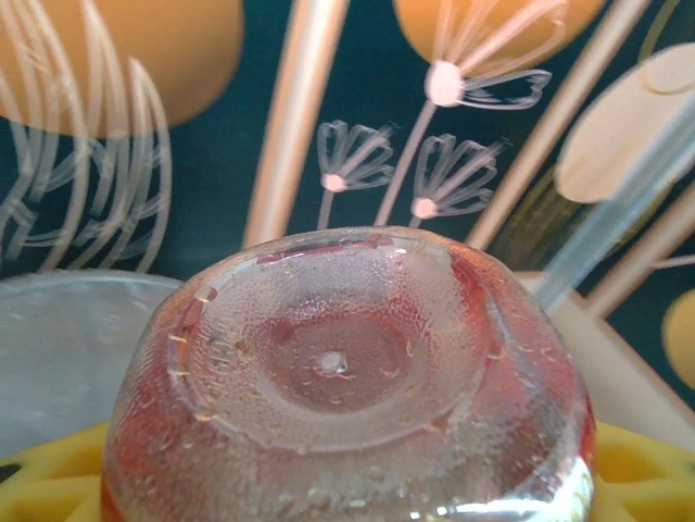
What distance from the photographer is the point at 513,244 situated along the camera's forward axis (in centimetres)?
72.4

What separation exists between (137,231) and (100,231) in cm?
3.4

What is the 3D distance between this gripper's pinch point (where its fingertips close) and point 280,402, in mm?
35

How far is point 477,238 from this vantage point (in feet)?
2.218

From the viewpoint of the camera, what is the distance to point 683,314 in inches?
26.28

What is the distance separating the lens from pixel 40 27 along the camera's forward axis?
305 millimetres

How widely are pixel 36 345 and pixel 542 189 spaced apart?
64.6cm

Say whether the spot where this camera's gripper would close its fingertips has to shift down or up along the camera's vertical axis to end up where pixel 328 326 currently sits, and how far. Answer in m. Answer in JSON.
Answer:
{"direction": "up", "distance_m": 0.023}

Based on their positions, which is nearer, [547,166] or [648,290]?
[547,166]

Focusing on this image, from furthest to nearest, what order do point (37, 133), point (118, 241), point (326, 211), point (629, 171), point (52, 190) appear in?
1. point (629, 171)
2. point (326, 211)
3. point (118, 241)
4. point (52, 190)
5. point (37, 133)

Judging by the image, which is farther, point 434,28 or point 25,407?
point 434,28

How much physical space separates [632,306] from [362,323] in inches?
32.37

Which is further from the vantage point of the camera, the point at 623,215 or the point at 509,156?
the point at 623,215

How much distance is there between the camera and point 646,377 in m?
0.715

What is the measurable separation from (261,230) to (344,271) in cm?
43.5

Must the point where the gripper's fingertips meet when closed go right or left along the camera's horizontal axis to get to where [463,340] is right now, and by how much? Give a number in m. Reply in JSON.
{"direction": "right", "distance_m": 0.017}

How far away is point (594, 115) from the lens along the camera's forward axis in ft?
1.883

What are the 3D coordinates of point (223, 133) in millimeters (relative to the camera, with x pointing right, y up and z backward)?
(-117, 124, -408)

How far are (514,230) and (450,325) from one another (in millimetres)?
680

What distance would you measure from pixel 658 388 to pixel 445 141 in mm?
559

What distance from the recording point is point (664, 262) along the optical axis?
69.0 cm

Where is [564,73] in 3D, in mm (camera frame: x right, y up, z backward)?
(259, 225, -504)

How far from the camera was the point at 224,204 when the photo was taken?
46.5cm

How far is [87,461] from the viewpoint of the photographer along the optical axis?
72 mm

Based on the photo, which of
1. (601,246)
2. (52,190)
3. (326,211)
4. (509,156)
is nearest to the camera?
(52,190)

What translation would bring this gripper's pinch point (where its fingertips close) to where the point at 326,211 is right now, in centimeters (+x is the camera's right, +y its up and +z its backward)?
(-2.5, 9.7, -43.0)

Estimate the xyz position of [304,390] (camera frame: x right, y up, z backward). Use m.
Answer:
(-0.006, -0.020, -0.067)
